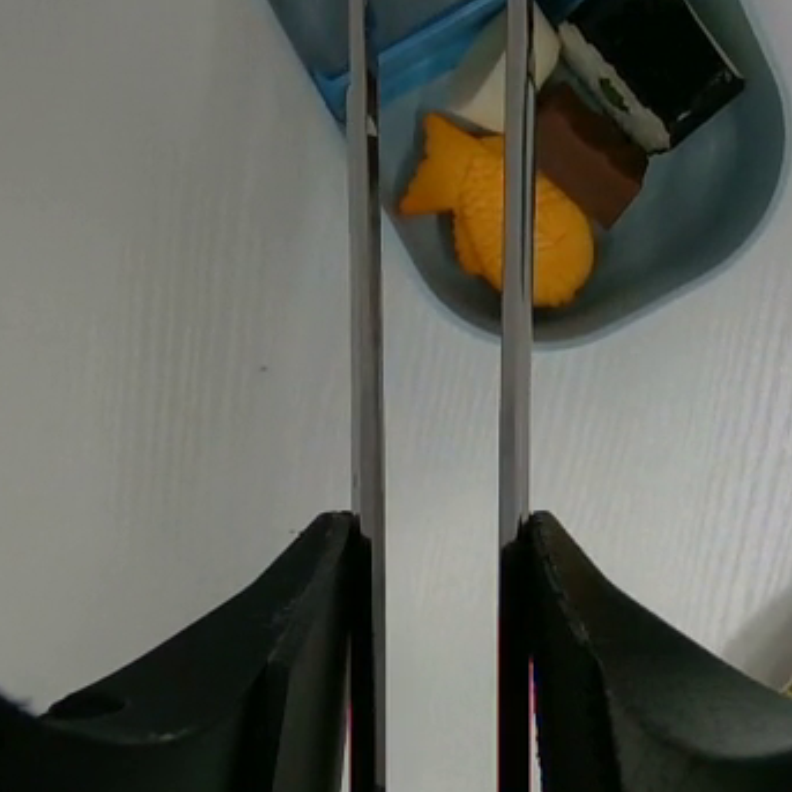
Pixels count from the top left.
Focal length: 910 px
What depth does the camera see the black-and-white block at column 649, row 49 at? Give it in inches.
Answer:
8.3 in
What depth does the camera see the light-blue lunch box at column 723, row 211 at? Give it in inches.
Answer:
9.6 in
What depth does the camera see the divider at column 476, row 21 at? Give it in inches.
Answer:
8.9 in
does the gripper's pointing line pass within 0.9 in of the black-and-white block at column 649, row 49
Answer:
no
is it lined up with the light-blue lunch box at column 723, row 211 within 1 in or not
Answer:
no
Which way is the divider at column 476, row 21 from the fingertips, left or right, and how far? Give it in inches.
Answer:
0.4 in right
